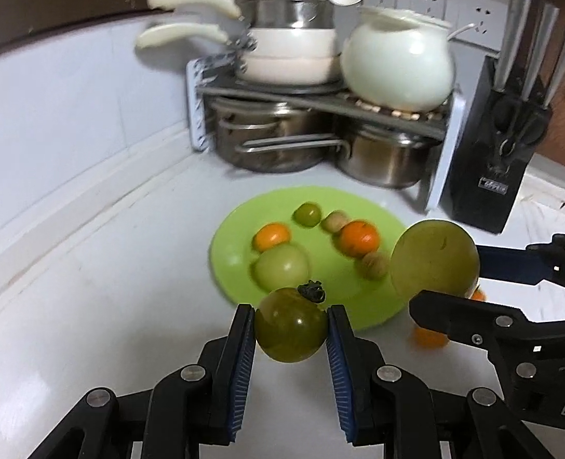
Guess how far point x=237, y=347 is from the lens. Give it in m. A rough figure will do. Looks like 0.09 m.
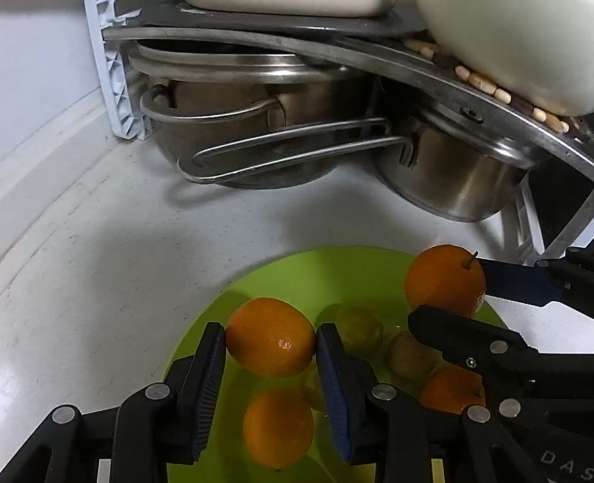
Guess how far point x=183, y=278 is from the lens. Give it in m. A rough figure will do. Looks like 0.20 m.
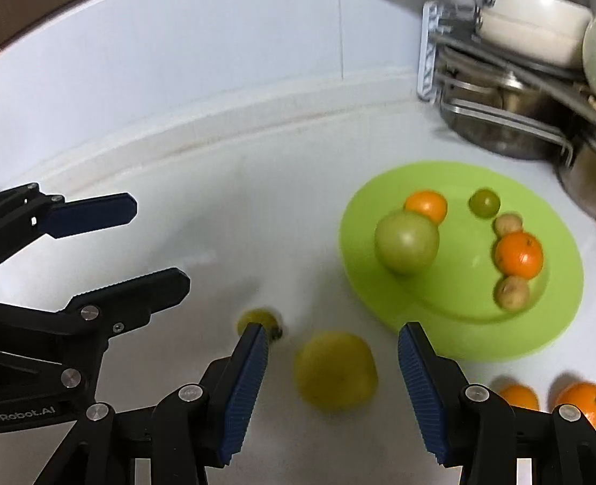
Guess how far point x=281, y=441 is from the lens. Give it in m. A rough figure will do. Looks like 0.18 m.
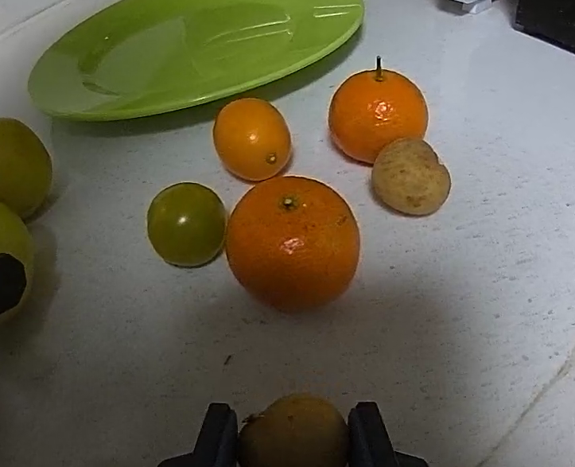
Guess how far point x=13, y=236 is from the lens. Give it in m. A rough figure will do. Looks like 0.16 m.
